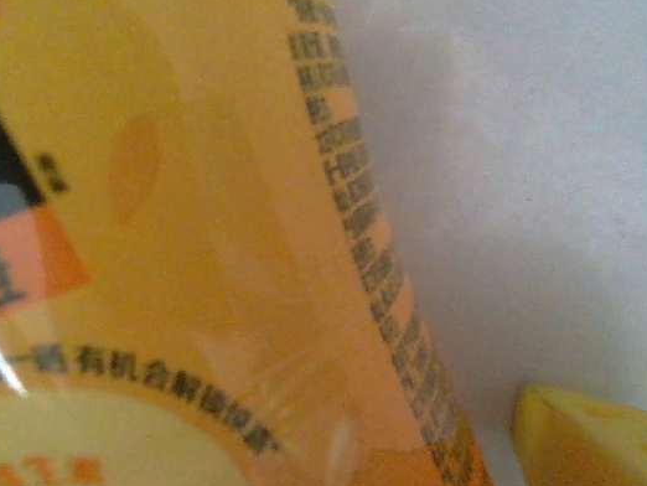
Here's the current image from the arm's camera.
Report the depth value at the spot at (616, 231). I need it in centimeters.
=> 8.3 centimeters
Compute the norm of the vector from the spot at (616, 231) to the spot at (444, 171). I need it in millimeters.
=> 31 millimeters
